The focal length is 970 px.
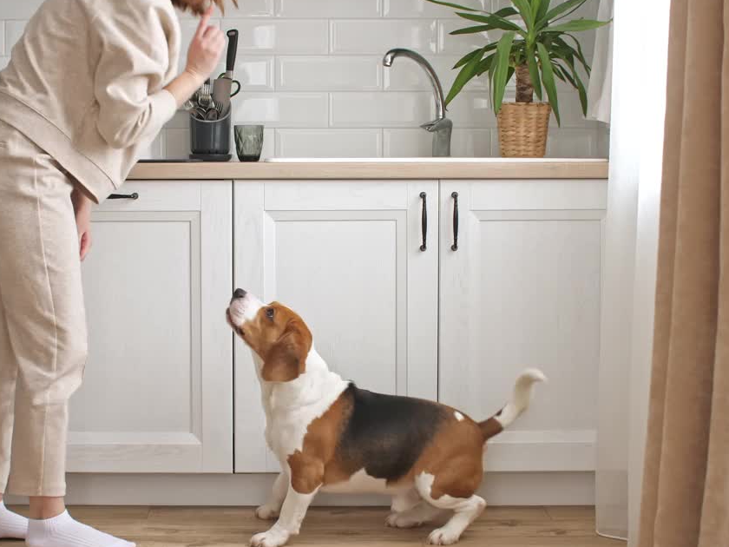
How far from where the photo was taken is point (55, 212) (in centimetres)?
201

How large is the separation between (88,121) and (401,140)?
1217mm

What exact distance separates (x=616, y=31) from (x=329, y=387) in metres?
1.03

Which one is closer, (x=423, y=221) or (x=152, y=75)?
(x=152, y=75)

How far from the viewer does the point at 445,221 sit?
2428 mm

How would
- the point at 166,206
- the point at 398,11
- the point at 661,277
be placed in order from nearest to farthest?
the point at 661,277 → the point at 166,206 → the point at 398,11

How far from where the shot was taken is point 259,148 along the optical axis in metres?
2.59

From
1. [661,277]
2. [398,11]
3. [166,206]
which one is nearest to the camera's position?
[661,277]

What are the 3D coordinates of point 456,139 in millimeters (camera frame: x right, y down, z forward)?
(283, -413, 3015)

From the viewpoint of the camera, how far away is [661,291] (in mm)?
1514

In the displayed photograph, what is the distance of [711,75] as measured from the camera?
1371 mm

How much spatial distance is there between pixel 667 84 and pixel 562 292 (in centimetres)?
102

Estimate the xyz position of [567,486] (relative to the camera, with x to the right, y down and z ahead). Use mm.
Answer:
(524, 553, 2542)

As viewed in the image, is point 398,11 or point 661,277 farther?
point 398,11

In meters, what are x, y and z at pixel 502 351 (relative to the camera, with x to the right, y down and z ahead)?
(0.35, 0.20, 2.46)

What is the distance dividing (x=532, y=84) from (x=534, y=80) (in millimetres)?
51

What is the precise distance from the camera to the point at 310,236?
7.92 ft

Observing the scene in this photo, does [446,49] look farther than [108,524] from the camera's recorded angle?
Yes

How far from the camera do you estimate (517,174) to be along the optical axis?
2.42 metres

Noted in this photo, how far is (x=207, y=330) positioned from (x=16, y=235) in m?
0.58

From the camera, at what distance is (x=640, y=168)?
2118 mm

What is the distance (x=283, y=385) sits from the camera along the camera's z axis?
218 cm

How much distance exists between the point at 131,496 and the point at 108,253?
0.64 metres
